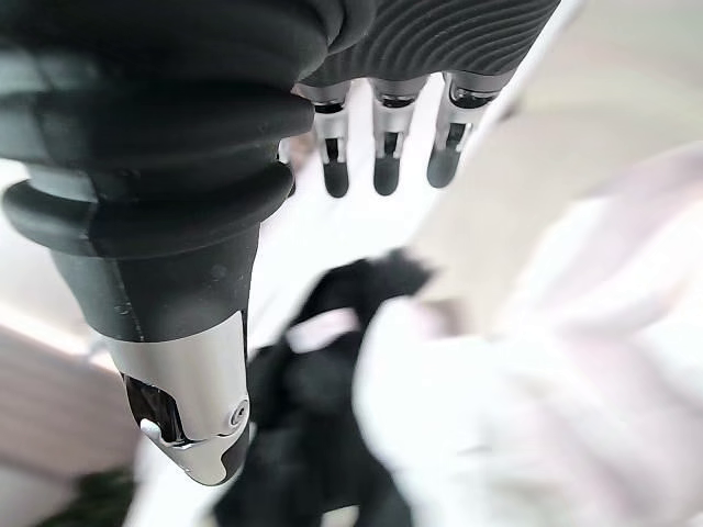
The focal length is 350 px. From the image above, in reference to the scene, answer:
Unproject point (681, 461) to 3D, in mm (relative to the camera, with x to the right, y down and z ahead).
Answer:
(171, 93, 171)

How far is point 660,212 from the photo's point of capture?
246 mm

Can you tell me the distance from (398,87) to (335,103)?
0.089 ft

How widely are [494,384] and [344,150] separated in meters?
0.177

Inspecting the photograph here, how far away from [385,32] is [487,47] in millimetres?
27

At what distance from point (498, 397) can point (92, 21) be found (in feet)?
0.815

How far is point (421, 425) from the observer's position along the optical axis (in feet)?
0.821

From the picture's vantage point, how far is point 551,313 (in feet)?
0.787

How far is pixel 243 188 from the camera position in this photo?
58mm

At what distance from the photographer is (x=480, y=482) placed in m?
0.201

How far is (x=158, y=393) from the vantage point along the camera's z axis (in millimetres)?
75

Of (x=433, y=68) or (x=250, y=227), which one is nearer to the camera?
(x=250, y=227)

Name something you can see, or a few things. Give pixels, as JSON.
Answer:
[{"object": "white garment", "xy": [528, 383]}, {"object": "black garment", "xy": [319, 406]}]

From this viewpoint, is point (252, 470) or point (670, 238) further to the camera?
point (252, 470)

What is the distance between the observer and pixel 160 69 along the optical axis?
4.2cm

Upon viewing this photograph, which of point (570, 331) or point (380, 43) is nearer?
point (380, 43)

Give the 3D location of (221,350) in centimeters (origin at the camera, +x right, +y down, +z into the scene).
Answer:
(-2.5, 1.6, 7.6)

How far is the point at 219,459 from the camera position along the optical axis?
0.311 feet
